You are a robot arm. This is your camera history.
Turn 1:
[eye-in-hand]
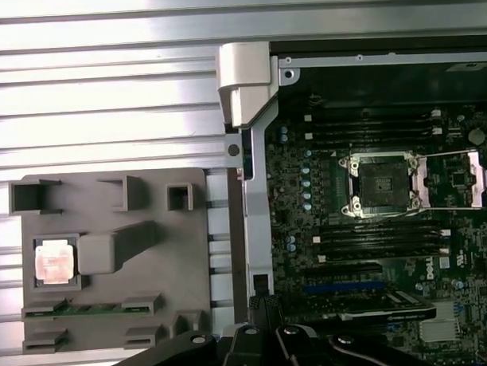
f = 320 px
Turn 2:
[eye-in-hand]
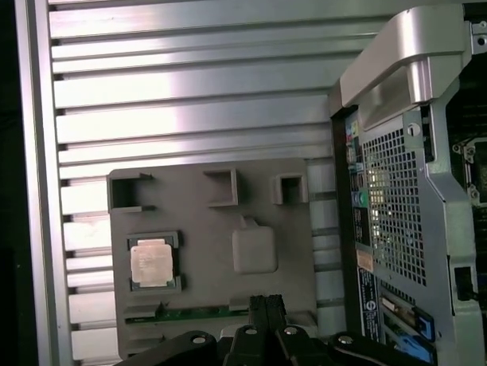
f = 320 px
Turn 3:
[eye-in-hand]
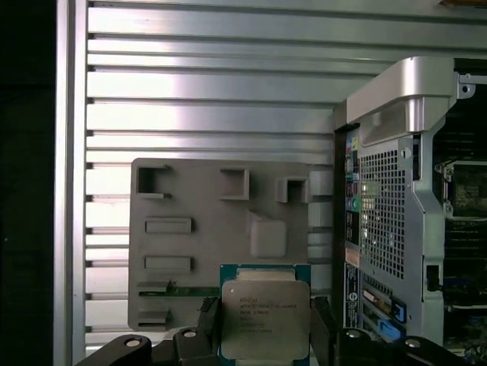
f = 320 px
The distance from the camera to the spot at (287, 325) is 0.150m.
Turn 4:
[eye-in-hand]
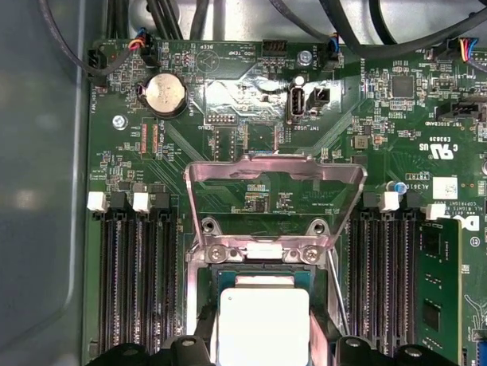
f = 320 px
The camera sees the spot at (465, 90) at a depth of 0.165m.
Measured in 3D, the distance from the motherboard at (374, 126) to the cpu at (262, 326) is 0.115m.
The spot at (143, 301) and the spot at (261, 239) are 0.067m apart.
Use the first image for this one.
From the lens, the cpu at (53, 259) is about 0.355m away.
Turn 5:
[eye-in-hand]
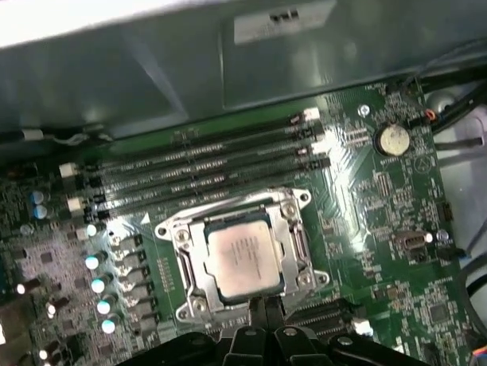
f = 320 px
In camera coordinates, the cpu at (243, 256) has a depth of 0.199m.
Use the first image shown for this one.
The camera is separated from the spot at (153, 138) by 0.382m.
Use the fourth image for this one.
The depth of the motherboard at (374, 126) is 0.164m.
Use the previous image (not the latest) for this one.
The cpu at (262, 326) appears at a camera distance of 0.147m.
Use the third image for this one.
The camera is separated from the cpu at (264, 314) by 0.151m.
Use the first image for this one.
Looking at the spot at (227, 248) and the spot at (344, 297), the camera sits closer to the spot at (344, 297).
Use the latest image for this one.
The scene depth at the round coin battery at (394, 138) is 0.205m.
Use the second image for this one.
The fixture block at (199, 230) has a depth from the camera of 0.344m.
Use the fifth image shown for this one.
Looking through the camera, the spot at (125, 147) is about 0.201m away.
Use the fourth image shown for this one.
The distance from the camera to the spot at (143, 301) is 0.157m.
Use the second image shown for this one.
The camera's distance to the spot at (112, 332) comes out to 0.344m.
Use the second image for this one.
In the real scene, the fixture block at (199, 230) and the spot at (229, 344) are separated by 0.235m, point to point.
